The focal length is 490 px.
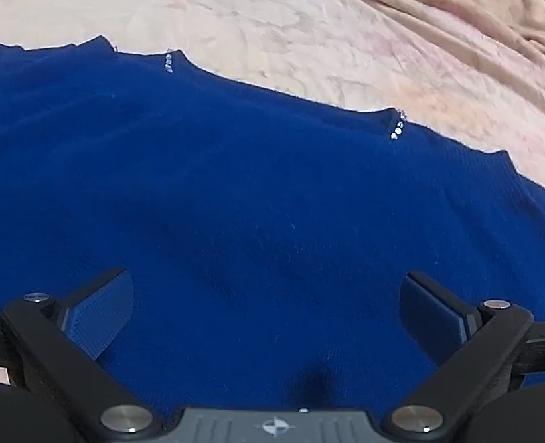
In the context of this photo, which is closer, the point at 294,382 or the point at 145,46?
the point at 294,382

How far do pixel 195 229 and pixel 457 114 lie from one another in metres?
0.293

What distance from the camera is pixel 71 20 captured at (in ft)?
1.383

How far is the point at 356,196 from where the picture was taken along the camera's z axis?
11.36 inches

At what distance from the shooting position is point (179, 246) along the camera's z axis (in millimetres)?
221

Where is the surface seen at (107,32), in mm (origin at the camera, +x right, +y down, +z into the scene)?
(-154, -172, 414)

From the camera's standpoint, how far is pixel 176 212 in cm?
24.2

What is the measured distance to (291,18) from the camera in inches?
21.27

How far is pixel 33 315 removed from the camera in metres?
0.085

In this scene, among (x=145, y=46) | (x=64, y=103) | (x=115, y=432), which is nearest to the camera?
(x=115, y=432)

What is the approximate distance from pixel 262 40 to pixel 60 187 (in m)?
0.295

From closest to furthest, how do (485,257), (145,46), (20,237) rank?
(20,237) < (485,257) < (145,46)

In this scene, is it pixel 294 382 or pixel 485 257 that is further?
pixel 485 257

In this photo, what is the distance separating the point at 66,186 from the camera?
240mm

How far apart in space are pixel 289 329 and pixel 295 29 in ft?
1.341

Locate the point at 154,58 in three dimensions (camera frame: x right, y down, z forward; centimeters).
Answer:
(-9.9, -13.4, 38.3)

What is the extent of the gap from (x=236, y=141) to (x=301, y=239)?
98 mm

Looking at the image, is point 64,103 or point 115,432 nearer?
point 115,432

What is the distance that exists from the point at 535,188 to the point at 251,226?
0.752 ft

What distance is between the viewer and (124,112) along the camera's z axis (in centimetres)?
30.6

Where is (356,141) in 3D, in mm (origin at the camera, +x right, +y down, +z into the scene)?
(59, -55, 339)

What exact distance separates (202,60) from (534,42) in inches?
19.43

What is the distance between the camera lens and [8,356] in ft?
0.285
